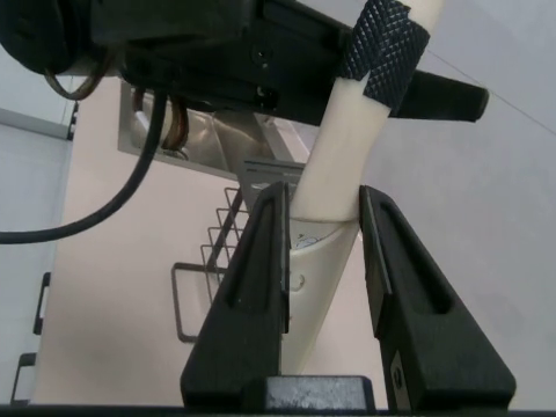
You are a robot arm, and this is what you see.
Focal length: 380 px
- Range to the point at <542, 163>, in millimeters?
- ~537 mm
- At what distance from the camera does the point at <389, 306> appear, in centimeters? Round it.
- ~8 cm
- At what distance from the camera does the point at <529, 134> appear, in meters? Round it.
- ~0.56 m
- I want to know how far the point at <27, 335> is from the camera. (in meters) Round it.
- ~1.12 m
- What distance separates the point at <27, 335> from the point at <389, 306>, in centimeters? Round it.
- ~132 cm
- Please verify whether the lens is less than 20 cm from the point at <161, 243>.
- Nope
